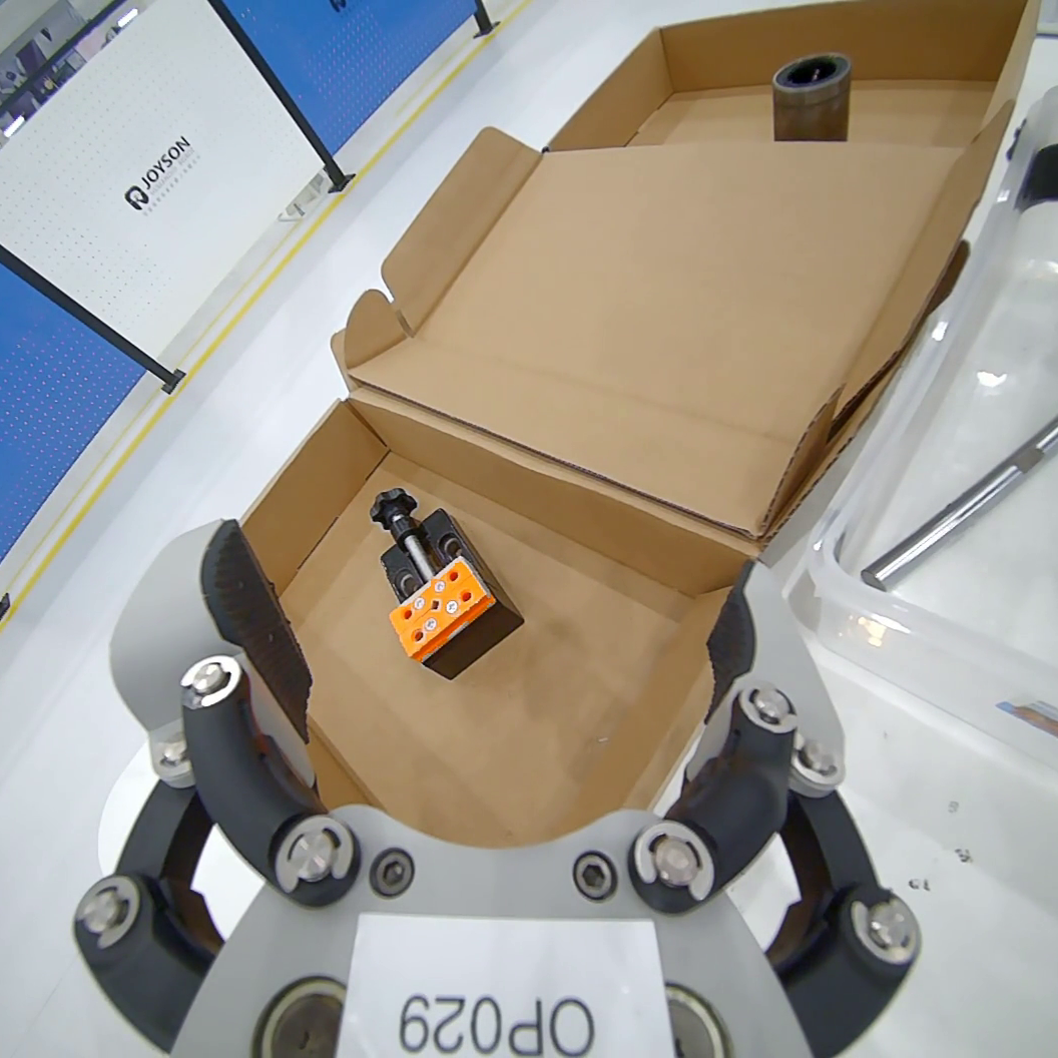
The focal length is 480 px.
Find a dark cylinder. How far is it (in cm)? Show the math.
Pixel: (811, 100)
Edge pixels: (772, 97), (849, 97)
Apparent span = 849 - 772 = 77 px
Real span: about 5.1 cm
Distance from the camera = focal length * real span / apparent span = 480 * 5.1 / 77 = 31.8 cm
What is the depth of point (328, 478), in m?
0.380
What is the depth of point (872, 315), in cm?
22.0
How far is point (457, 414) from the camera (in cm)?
29.2
